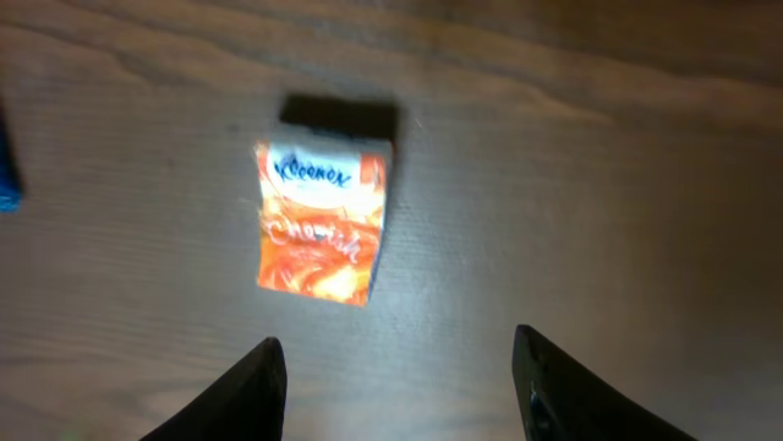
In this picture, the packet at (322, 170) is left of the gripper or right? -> left
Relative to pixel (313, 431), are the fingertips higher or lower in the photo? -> higher
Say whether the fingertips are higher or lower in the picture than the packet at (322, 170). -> lower
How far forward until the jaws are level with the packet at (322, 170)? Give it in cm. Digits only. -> 7.5
